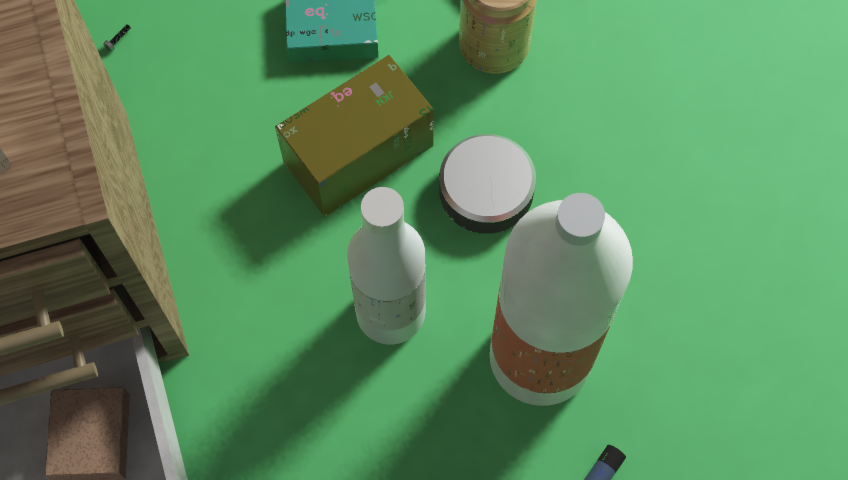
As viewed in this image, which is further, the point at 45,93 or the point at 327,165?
the point at 327,165

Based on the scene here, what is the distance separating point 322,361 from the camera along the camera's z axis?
3.639 ft

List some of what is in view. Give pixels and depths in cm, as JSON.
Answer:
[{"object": "box", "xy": [356, 135], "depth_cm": 110.6}, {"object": "can", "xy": [486, 183], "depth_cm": 113.2}]

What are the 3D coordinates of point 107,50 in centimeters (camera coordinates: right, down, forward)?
(-29.7, -17.8, 122.1)

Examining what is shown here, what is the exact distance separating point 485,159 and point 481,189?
0.03m

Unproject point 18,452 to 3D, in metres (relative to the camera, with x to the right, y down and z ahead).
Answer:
(-0.331, 0.174, 1.062)

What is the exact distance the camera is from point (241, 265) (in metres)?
1.14

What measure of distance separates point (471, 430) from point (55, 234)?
16.20 inches

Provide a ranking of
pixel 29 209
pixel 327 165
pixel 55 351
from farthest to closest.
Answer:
pixel 327 165
pixel 55 351
pixel 29 209

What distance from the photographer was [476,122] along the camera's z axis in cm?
119.3

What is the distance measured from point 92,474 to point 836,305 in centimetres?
64.1

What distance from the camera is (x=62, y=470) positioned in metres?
1.03

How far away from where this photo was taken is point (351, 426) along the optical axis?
1088 mm

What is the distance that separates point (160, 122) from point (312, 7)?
0.18 m

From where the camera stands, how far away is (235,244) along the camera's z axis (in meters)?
1.15

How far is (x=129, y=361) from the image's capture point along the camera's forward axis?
1090mm

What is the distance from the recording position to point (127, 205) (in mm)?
967

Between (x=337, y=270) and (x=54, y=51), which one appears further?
(x=337, y=270)
